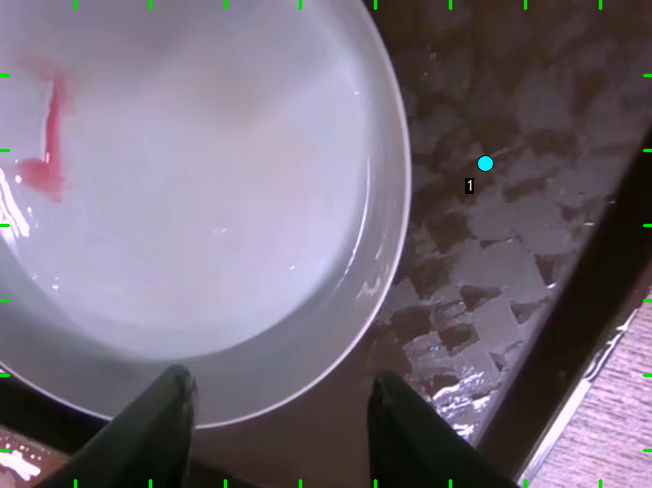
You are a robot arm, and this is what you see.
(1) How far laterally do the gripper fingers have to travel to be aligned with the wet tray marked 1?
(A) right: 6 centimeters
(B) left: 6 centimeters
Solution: A
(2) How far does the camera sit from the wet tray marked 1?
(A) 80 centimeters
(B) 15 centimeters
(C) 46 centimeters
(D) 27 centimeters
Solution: B
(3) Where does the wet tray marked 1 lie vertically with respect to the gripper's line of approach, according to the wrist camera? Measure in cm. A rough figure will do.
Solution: up: 2 centimeters
